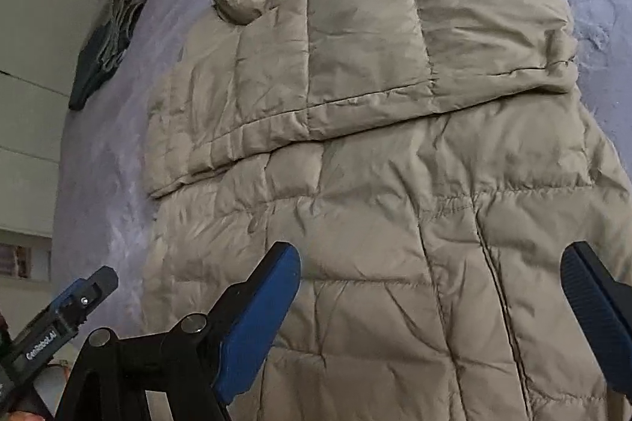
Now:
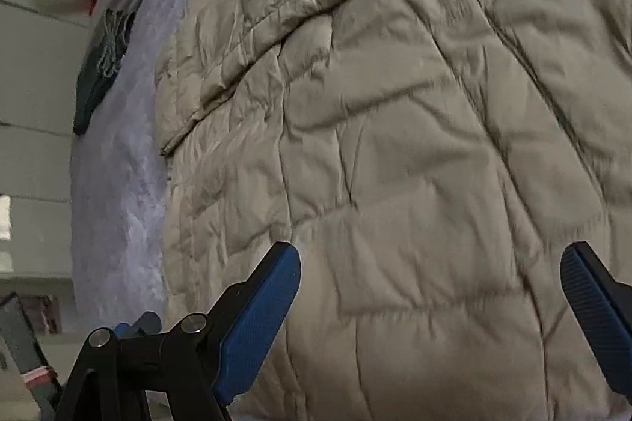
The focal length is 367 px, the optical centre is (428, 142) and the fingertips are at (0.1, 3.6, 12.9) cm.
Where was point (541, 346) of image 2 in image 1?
out of view
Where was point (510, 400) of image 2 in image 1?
out of view
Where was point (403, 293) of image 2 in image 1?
out of view
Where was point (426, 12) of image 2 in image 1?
[416, 198]
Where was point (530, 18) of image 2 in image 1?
[519, 246]
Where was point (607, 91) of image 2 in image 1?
[564, 346]
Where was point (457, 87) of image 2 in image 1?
[431, 294]
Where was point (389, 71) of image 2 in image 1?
[369, 252]
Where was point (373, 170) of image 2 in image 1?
[343, 340]
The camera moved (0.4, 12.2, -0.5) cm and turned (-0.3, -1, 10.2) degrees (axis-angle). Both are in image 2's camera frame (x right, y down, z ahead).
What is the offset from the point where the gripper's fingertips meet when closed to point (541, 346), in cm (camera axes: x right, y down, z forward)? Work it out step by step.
Match in image 1: out of view, so can't triangulate
Depth ≈ 14.9 cm
Right of the camera ≈ 5.4 cm
Down from the camera ≈ 9.7 cm
From the fingertips = (right, down, depth) - fingertips = (5.4, 9.7, 14.9) - (0.1, 3.6, 12.9) = (5.3, 6.1, 2.0) cm
Between the fingers? no
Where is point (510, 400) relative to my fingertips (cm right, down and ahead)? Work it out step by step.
Match in image 1: out of view, so can't triangulate
Depth ≈ 14.3 cm
Right of the camera ≈ 4.0 cm
Down from the camera ≈ 12.6 cm
From the fingertips = (right, down, depth) - fingertips = (4.0, 12.6, 14.3) - (0.1, 3.6, 12.9) = (3.9, 9.0, 1.4) cm
Between the fingers? no
